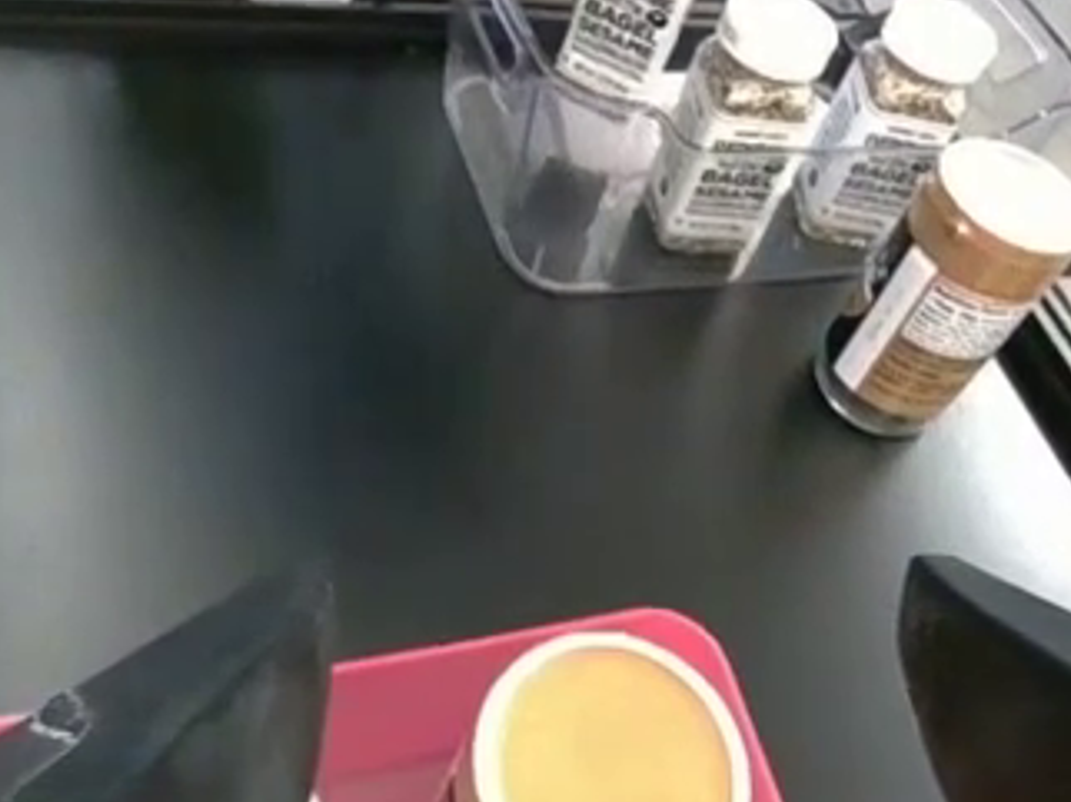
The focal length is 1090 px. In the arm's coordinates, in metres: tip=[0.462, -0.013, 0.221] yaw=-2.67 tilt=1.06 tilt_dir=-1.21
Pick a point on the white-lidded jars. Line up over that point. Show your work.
White-lidded jars: pixel (750, 81)
Going straight down, the gripper lands: below the image
Gap right in the image: about 0.095 m
Gap up in the image: about 0.319 m
Image right, in the arm's axes = (cos(yaw), sin(yaw)) = (cos(-2.67), sin(-2.67)) = (-0.891, -0.454)
Image up, in the arm's axes = (-sin(yaw), cos(yaw)) = (0.454, -0.891)
Move = gap right * image right + gap up * image up = 0.095 * (-0.891, -0.454) + 0.319 * (0.454, -0.891) = (0.060, -0.327) m
New position = tip + move = (0.462, -0.013) + (0.060, -0.327) = (0.522, -0.340) m
Distance to move = sqrt(0.060^2 + (-0.327)^2) = 0.332 m
Lined up before moving (within 0.02 m)? 0.332 >= 0.02, so no
